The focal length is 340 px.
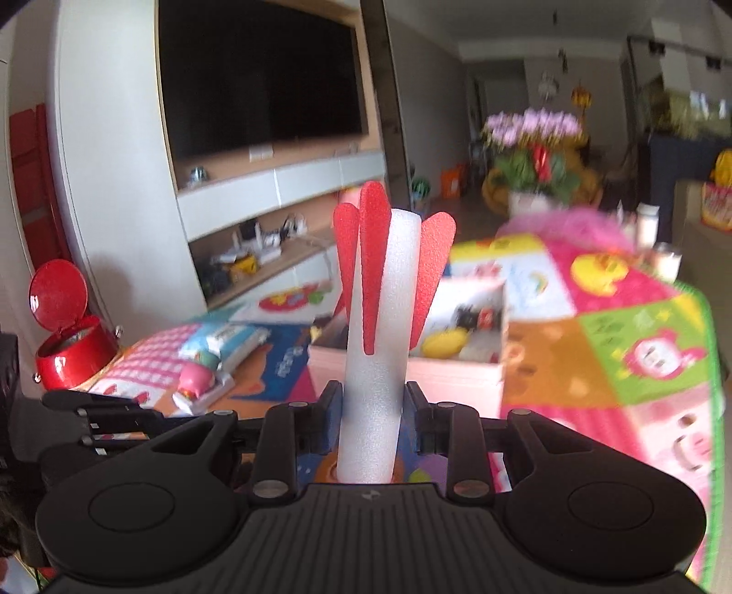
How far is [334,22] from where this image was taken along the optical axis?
1785mm

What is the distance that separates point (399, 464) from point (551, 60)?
19.965 ft

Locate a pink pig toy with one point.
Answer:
(197, 382)

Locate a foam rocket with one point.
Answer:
(382, 329)

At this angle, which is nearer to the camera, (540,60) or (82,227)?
(82,227)

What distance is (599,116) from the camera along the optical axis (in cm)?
372.2

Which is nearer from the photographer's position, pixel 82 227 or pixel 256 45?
pixel 82 227

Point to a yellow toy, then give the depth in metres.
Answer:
[442,343], 0.404 metres

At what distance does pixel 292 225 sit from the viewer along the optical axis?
2.15 metres

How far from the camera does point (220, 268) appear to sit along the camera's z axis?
1.52 meters

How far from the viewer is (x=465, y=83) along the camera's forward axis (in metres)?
4.72

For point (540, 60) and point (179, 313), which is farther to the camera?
point (540, 60)

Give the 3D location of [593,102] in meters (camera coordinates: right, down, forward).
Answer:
(3.414, -3.163, 3.691)

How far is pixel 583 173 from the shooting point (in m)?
1.59

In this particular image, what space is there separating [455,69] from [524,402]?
18.587ft

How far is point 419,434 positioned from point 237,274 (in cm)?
164.7

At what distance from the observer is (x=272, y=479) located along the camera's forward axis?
0.06 meters

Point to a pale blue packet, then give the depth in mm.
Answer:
(224, 338), 453 mm

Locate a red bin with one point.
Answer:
(69,347)

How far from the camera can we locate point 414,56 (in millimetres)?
3243

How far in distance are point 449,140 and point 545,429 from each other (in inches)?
201.10

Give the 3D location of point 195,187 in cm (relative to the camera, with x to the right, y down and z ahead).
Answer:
(-74.1, -51.2, 124.6)
